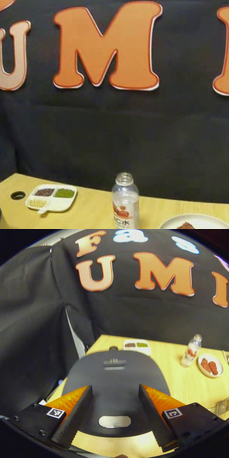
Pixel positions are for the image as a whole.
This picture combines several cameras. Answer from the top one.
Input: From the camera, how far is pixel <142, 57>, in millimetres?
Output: 686 millimetres or so.
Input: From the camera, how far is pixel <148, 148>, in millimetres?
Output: 749 millimetres or so.
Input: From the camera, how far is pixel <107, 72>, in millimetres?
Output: 736 millimetres or so.
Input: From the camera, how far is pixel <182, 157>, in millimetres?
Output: 714 millimetres or so.
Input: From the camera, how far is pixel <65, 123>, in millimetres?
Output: 836 millimetres or so.
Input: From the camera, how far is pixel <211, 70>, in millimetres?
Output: 627 millimetres or so.
